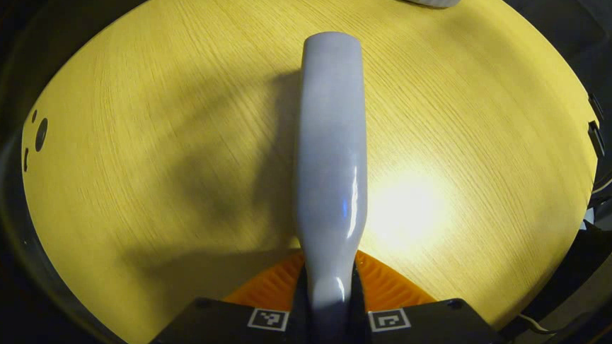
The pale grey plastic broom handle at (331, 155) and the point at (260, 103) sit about 9.4 centimeters from each other.
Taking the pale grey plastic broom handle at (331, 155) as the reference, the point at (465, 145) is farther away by 6.4 centimeters.
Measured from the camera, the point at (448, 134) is 16.3 centimeters away.
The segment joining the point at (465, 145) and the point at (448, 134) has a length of 2.1 centimeters.
